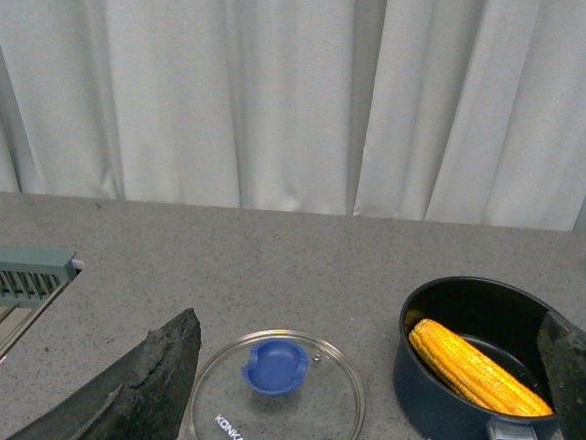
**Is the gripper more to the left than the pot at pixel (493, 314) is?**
yes

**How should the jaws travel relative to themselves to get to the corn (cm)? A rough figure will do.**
12 right / 22 down / 19 forward

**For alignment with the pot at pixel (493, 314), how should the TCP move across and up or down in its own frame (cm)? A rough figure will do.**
17 right / 22 down

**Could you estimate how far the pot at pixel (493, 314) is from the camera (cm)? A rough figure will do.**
45

